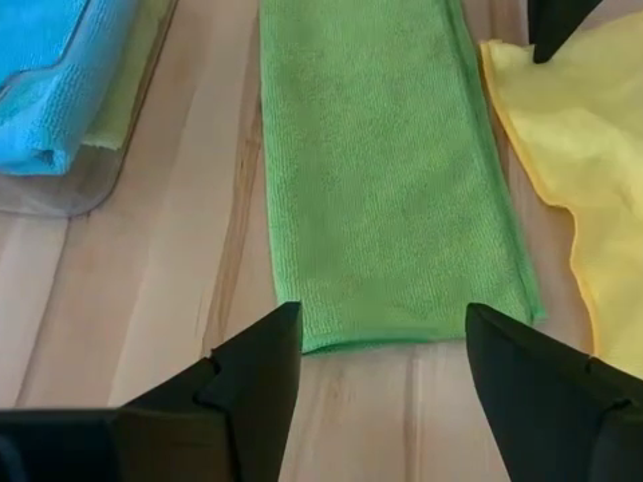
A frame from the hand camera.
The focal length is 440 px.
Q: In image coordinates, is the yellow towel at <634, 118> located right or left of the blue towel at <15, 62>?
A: right
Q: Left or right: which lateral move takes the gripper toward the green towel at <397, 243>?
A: right
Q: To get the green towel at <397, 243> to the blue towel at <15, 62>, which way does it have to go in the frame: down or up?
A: up
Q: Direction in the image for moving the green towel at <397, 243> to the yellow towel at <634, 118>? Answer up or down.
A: up
